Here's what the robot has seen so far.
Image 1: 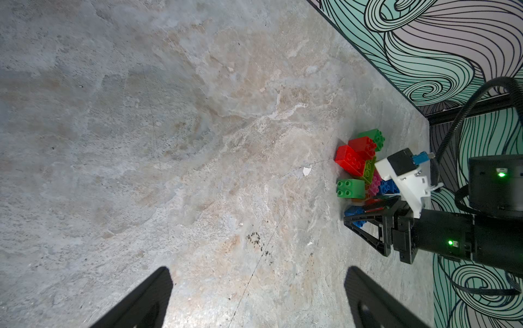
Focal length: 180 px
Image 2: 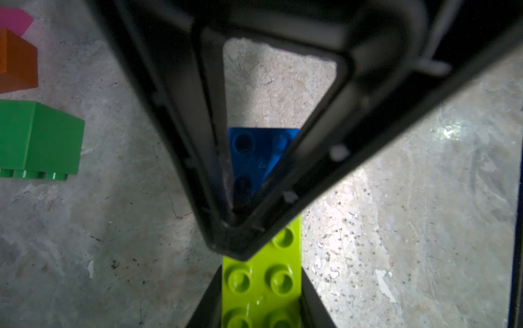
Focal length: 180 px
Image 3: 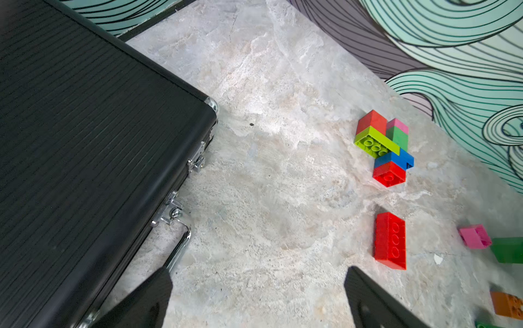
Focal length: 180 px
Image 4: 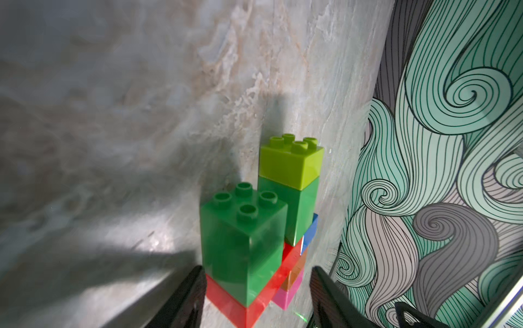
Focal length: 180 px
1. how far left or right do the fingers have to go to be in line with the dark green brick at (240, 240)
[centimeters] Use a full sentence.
The side-to-side move that centers the gripper on the dark green brick at (240, 240) is 0.8 cm left.
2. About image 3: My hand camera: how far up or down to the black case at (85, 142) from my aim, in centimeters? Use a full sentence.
Relative to where the jaws point in the wrist view, the black case at (85, 142) is 4.3 cm up.
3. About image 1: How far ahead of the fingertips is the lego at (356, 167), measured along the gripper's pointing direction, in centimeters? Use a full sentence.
Depth-wise, along the approach, the lego at (356, 167) lies in front of the fingers by 25.8 cm.
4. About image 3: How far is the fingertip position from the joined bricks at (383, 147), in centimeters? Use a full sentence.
The separation between the fingertips and the joined bricks at (383, 147) measures 31.5 cm.
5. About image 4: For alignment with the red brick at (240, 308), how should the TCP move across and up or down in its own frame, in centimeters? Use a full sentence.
Pointing the fingers straight at the red brick at (240, 308) calls for a shift of 0.9 cm left and 0.9 cm down.
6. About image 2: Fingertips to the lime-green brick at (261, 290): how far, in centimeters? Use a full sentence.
The gap from the gripper tips to the lime-green brick at (261, 290) is around 2.4 cm.
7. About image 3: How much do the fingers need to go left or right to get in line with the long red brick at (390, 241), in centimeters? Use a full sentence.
Taken left-right from the claw, the long red brick at (390, 241) is located 18.4 cm right.
